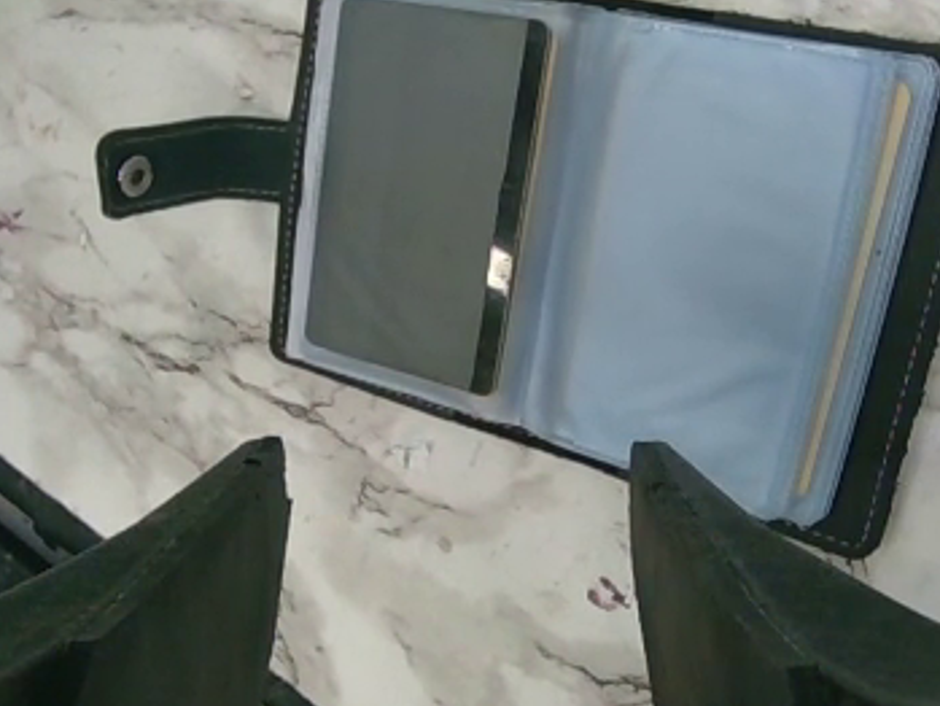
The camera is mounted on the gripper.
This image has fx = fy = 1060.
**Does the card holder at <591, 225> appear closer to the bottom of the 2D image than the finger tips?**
No.

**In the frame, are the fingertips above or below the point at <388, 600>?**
Above.

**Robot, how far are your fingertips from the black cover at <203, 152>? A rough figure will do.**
142 mm.

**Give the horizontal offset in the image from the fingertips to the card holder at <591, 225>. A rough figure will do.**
Right: 27 mm.

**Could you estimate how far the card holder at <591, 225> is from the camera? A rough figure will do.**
228 mm.

